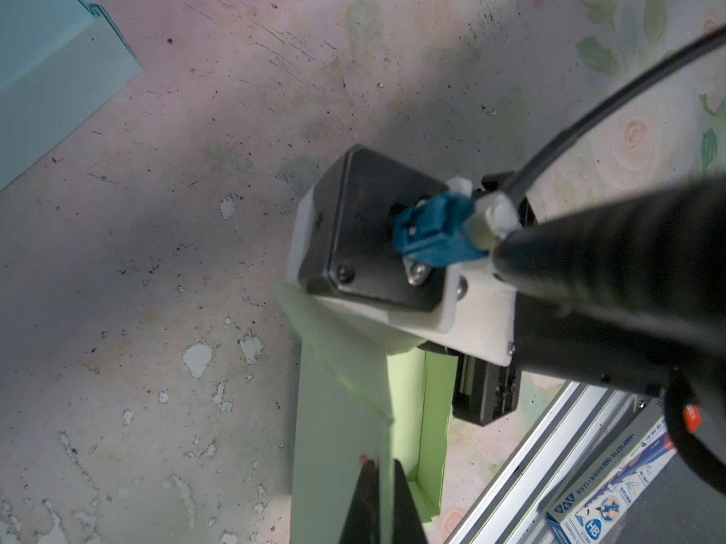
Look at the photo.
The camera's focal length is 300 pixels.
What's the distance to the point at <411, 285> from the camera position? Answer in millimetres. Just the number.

87

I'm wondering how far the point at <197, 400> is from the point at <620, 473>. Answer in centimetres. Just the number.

37.5

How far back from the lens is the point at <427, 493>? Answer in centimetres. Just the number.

22.4

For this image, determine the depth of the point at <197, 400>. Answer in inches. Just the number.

8.5

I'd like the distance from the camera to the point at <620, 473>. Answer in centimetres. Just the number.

26.1

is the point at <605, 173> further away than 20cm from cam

yes

